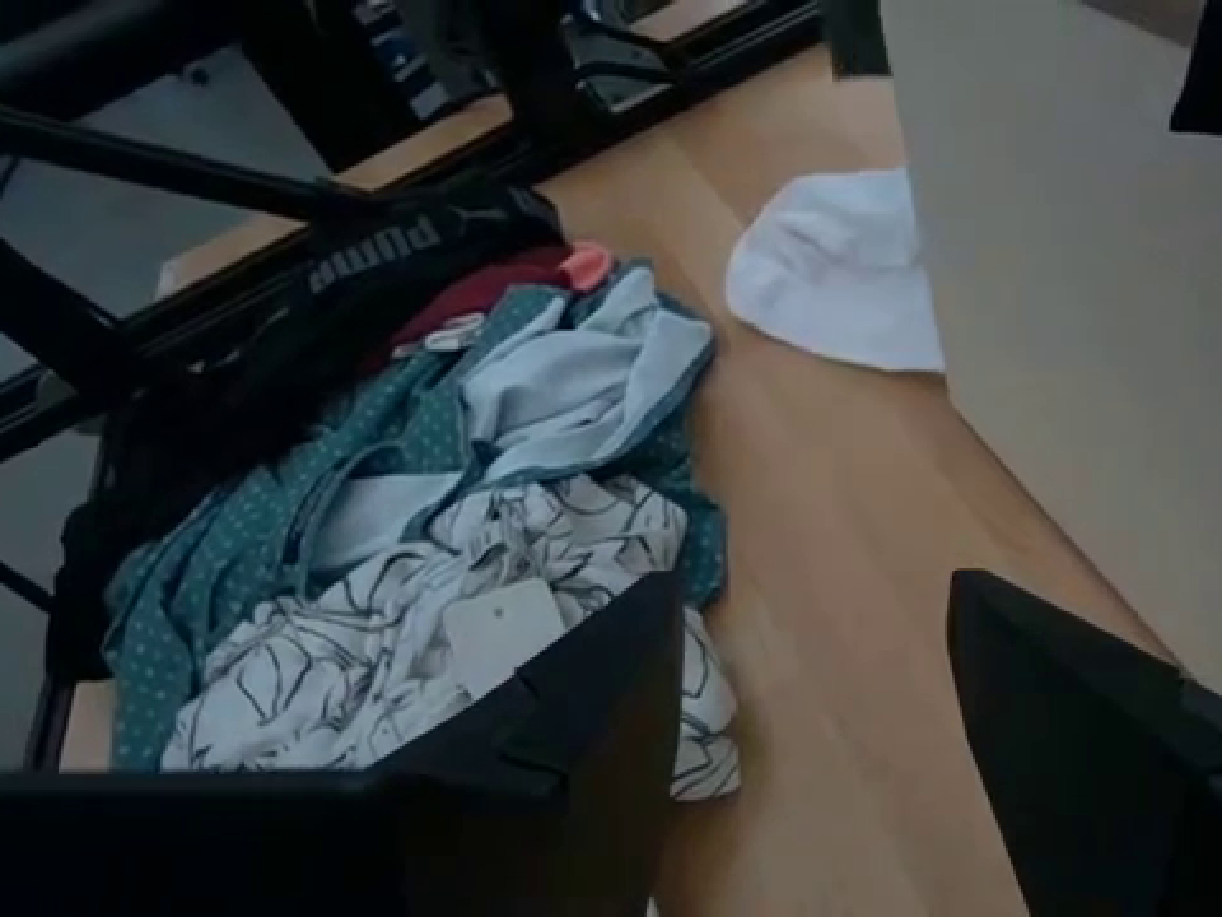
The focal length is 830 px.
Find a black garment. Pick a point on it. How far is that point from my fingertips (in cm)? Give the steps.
Where the fingertips would meet: pixel (817, 607), depth: about 10.9 cm
Black garment: pixel (207, 431), depth: about 39.4 cm
Ahead = object depth - fingertip depth = 39.4 - 10.9 = 28.5 cm
Right of the fingertips: about -26.5 cm
Down from the fingertips: about -3.5 cm
Straight-line distance = sqrt(ahead^2 + right^2 + down^2) = sqrt(28.5^2 + (-26.5)^2 + (-3.5)^2) = 39.1 cm
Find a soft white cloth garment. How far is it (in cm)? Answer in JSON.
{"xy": [823, 276], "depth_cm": 41.6}
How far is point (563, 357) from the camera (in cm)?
35.8
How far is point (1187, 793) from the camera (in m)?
0.06
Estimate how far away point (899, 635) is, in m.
0.30
